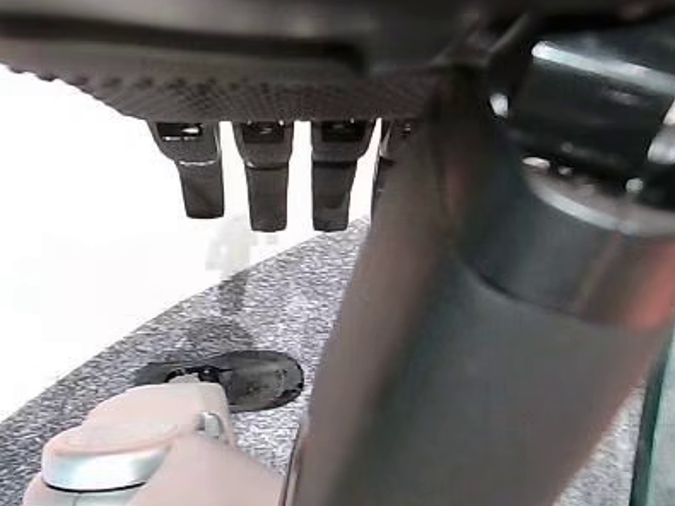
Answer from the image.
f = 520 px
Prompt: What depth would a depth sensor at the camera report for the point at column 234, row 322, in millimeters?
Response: 635

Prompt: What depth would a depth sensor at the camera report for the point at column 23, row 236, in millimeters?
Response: 608

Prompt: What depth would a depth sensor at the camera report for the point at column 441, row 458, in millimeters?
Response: 67

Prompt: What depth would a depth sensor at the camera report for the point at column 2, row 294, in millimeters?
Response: 592

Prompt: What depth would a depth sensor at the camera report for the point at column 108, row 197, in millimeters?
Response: 634

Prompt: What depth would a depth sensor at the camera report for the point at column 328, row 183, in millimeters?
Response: 148

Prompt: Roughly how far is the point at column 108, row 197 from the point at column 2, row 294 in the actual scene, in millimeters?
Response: 172

